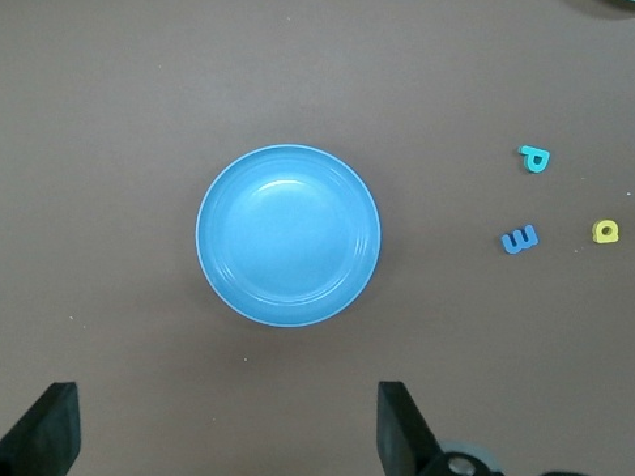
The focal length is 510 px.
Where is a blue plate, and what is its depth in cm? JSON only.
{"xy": [288, 237], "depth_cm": 55.9}
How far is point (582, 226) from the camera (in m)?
0.557
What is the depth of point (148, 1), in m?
0.552
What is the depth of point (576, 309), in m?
0.564
